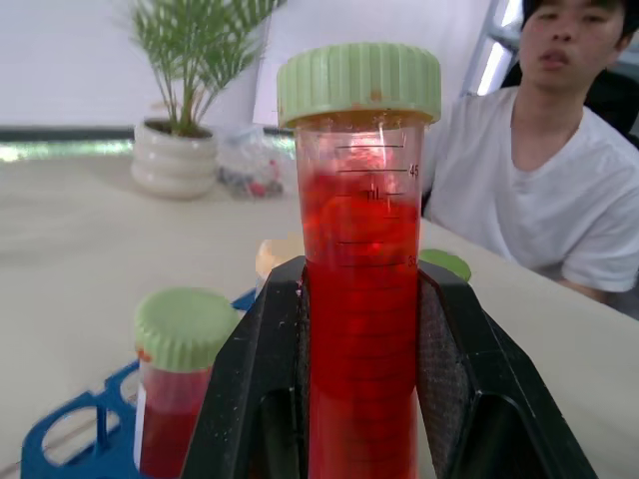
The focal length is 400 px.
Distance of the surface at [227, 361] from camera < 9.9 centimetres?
Yes.
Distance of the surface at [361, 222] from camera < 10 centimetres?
Yes.
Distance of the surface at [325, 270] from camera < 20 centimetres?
Yes.
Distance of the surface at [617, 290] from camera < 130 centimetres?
Yes.
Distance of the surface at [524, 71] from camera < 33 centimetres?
No.
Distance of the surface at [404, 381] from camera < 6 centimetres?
No.
